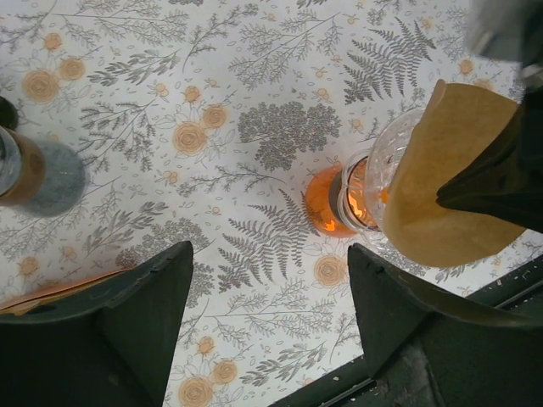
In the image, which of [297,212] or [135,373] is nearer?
[135,373]

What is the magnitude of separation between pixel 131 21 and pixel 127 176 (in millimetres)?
192

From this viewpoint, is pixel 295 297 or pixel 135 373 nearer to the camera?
pixel 135 373

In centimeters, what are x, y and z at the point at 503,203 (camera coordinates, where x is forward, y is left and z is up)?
(16.9, -11.9, 0.2)

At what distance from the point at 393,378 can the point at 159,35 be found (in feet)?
1.453

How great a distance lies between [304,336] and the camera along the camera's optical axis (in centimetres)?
40.6

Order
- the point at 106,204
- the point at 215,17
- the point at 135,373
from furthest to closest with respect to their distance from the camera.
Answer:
the point at 215,17 → the point at 106,204 → the point at 135,373

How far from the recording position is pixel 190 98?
0.406 metres

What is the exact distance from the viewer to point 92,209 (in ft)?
1.261

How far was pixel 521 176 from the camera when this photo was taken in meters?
0.125

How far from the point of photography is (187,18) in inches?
16.20

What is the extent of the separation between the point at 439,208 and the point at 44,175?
0.340 metres

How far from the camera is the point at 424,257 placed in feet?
0.638

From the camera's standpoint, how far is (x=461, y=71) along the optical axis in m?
0.454

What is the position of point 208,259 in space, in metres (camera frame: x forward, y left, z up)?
(0.397, 0.077, -0.064)

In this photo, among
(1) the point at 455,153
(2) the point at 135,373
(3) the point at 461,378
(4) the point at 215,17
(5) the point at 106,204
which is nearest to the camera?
(3) the point at 461,378

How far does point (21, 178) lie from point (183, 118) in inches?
7.19

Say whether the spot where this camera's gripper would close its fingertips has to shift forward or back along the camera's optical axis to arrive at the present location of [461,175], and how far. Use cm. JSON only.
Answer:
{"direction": "forward", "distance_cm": 4.4}

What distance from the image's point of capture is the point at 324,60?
0.430 meters

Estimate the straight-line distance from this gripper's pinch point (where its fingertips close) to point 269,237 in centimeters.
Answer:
25.9

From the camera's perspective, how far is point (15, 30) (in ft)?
1.264

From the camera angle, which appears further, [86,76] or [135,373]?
[86,76]

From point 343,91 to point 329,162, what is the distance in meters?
0.096

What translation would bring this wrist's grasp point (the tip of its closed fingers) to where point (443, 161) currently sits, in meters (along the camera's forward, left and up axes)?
(0.051, -0.106, 0.047)

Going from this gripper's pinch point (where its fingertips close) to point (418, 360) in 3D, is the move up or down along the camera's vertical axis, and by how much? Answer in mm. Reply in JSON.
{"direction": "down", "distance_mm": 17}

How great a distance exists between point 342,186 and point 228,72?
225 mm

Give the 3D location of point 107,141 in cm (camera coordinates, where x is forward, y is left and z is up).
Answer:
(39.1, 19.7, 7.8)
